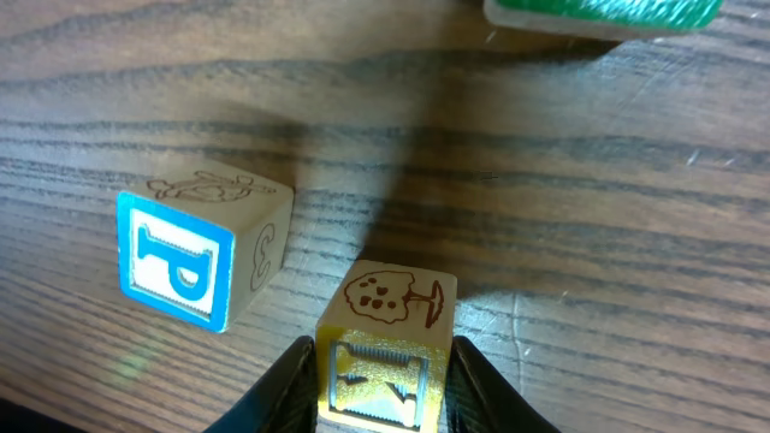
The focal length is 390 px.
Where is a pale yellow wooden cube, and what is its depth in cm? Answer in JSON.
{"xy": [383, 331], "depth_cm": 8.4}
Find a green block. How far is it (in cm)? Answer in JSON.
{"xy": [594, 18], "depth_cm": 5.4}
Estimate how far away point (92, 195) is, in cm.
12.8
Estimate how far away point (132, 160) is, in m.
0.119
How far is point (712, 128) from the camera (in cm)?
8.1
